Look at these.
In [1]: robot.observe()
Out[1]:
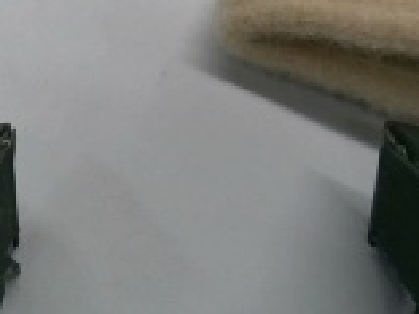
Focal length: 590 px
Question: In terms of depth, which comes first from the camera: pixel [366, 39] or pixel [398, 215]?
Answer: pixel [398, 215]

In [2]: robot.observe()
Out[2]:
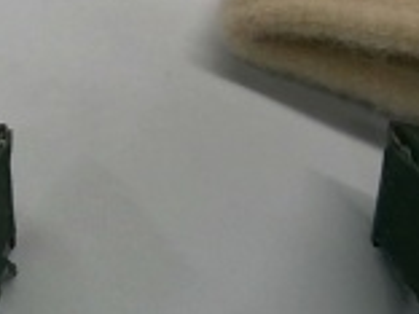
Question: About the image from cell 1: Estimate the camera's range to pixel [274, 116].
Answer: approximately 13.0 centimetres

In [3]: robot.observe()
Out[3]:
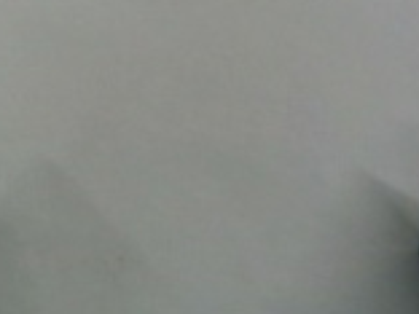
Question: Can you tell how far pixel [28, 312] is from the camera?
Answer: approximately 10.0 centimetres

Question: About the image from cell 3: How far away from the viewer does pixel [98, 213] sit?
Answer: approximately 10.9 centimetres

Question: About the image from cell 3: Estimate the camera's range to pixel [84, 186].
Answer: approximately 11.1 centimetres

